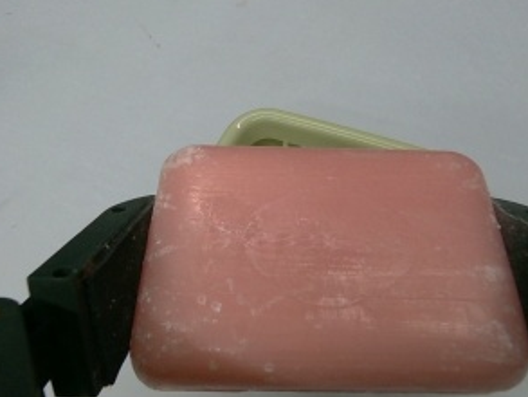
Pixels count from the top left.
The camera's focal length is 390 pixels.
What length does the pink soap bar have in cm? 7.1 centimetres
For a two-finger grasp, how wide is the pink soap bar in cm? 4.9 centimetres
